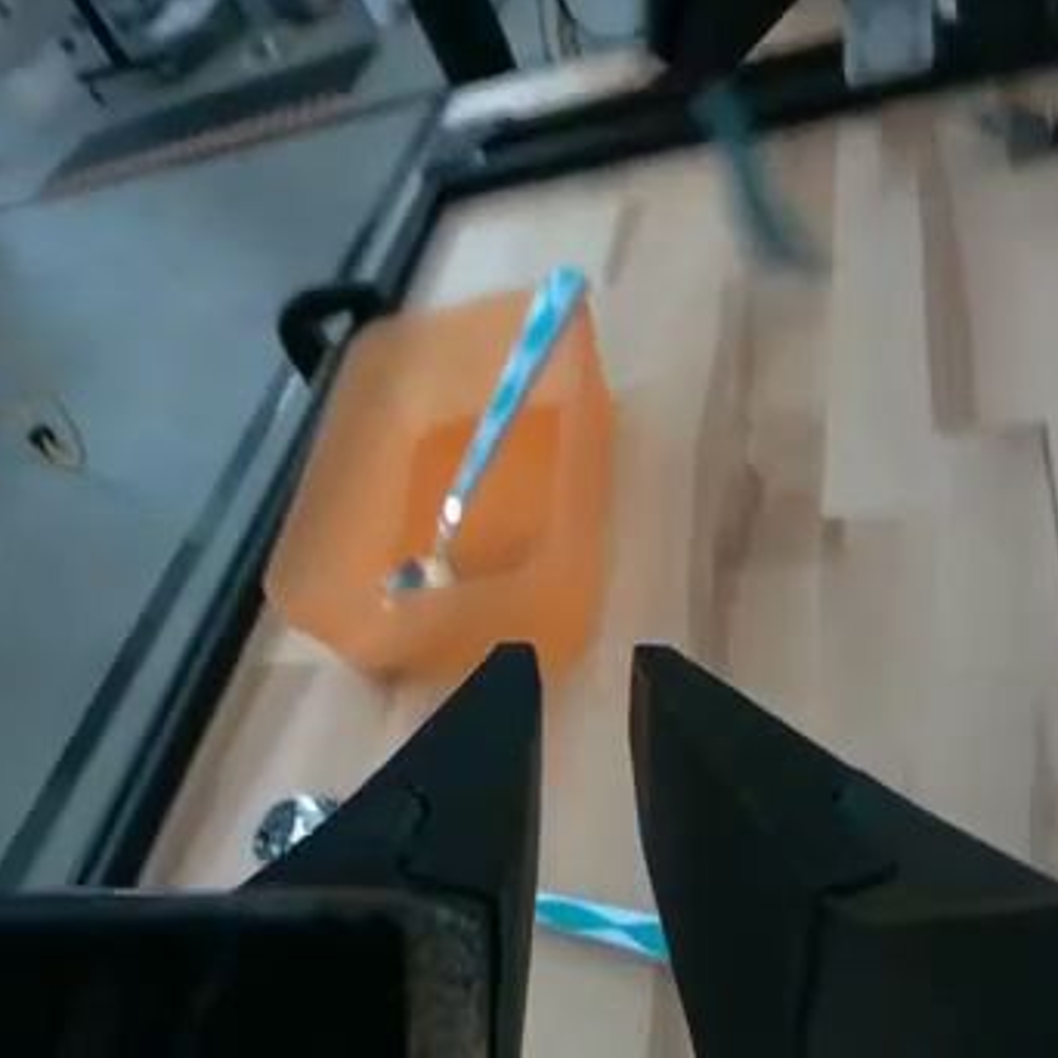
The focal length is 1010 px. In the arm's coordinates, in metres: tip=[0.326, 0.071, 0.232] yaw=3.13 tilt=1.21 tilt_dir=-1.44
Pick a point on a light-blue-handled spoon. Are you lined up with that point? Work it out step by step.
Light-blue-handled spoon: pixel (487, 453)
Spot straight below the gripper: below the image
Error right in the image: about -0.085 m
Error up in the image: about 0.289 m
Image right, in the arm's axes = (cos(yaw), sin(yaw)) = (cos(3.13), sin(3.13)) = (-1.000, 0.012)
Image up, in the arm's axes = (-sin(yaw), cos(yaw)) = (-0.012, -1.000)
Move = error right * image right + error up * image up = -0.085 * (-1.000, 0.012) + 0.289 * (-0.012, -1.000) = (0.082, -0.290) m
Target = tip + move = (0.326, 0.071) + (0.082, -0.290) = (0.408, -0.219) m
Length of the move = sqrt(0.082^2 + (-0.290)^2) = 0.301 m
Lined up (within 0.02 m)? 0.301 >= 0.02, so no
